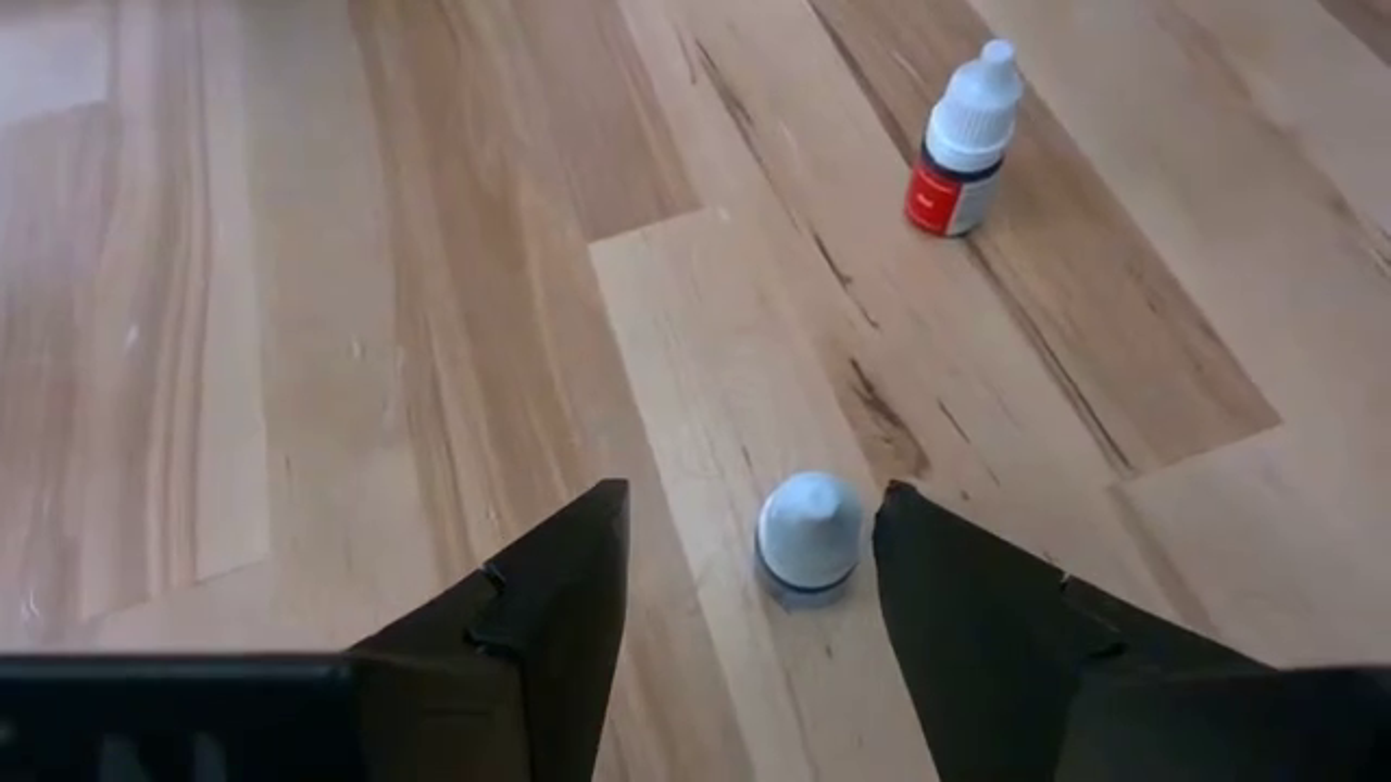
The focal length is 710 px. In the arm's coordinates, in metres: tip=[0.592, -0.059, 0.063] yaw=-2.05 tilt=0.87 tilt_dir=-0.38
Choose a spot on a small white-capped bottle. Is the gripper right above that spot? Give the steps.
Small white-capped bottle: at (805, 535)
Going straight down, the gripper lands at: (769, 549)
Offset right in the image ≈ 0.006 m
Offset up in the image ≈ 0.001 m
Image right, in the arm's axes = (cos(yaw), sin(yaw)) = (cos(-2.05), sin(-2.05)) = (-0.461, -0.887)
Image up, in the arm's axes = (-sin(yaw), cos(yaw)) = (0.887, -0.461)
Move = offset right × image right + offset up × image up = 0.006 × (-0.461, -0.887) + 0.001 × (0.887, -0.461) = (-0.002, -0.006) m
Target = tip + move = (0.592, -0.059) + (-0.002, -0.006) = (0.590, -0.065) m
Length of the move = √((-0.002)² + (-0.006)²) = 0.006 m
Lined up (within 0.02 m)? 0.006 < 0.02, so yes
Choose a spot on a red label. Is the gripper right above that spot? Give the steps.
Red label: at (933, 203)
Going straight down, the gripper lands at: (769, 549)
Offset right in the image ≈ 0.042 m
Offset up in the image ≈ 0.084 m
Image right, in the arm's axes = (cos(yaw), sin(yaw)) = (cos(-2.05), sin(-2.05)) = (-0.461, -0.887)
Image up, in the arm's axes = (-sin(yaw), cos(yaw)) = (0.887, -0.461)
Move = offset right × image right + offset up × image up = 0.042 × (-0.461, -0.887) + 0.084 × (0.887, -0.461) = (0.055, -0.076) m
Target = tip + move = (0.592, -0.059) + (0.055, -0.076) = (0.647, -0.135) m
Length of the move = √(0.055² + (-0.076)²) = 0.094 m
Lined up (within 0.02 m)? 0.094 ≥ 0.02, so no
